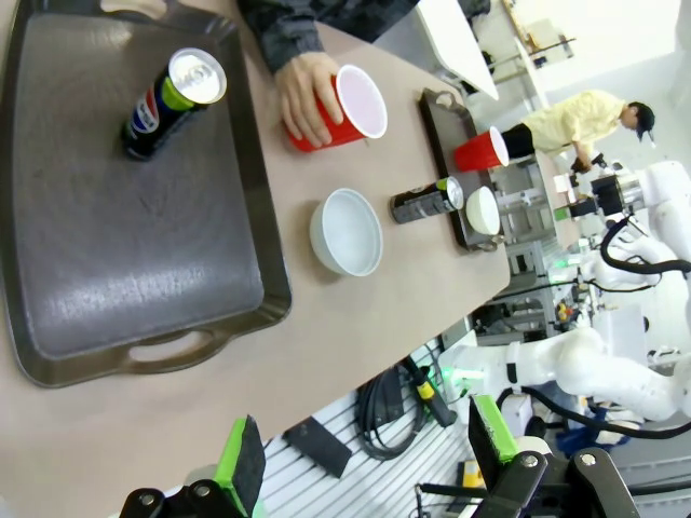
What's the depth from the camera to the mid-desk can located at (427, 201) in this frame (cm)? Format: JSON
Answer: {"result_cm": 58.1}
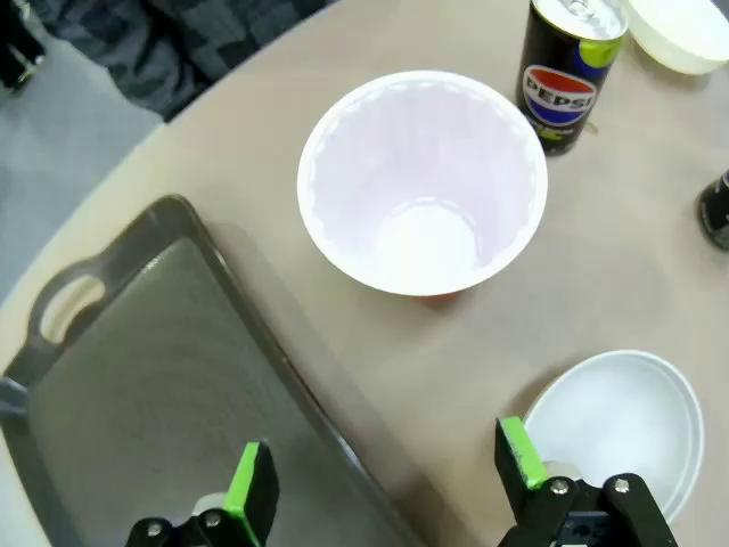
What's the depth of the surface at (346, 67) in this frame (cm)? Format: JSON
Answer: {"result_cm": 29.0}
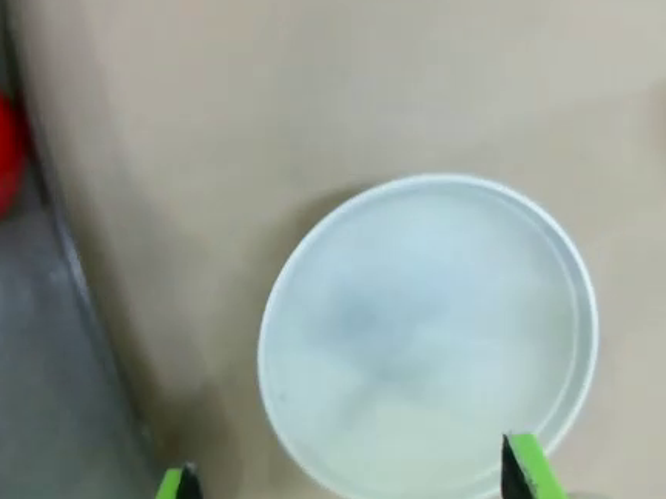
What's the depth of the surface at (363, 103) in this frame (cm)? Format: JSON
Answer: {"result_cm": 20.6}
